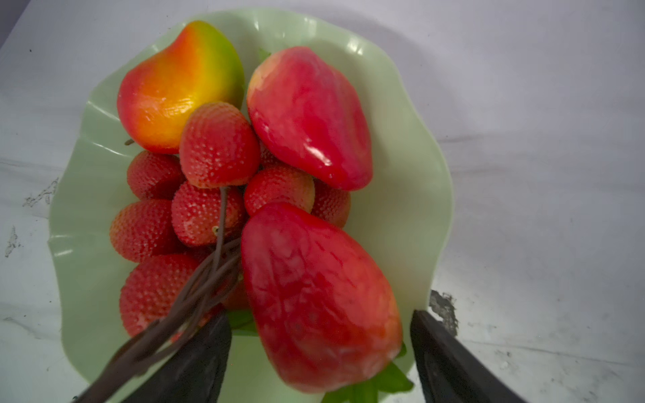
<question>Can you see if the pale green fruit bowl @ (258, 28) is left of the fingertips?</question>
<answer>yep</answer>
<question>If the end effector travels 20 cm straight along where it's pointed, does it stop short of the pale green fruit bowl?</question>
<answer>nope</answer>
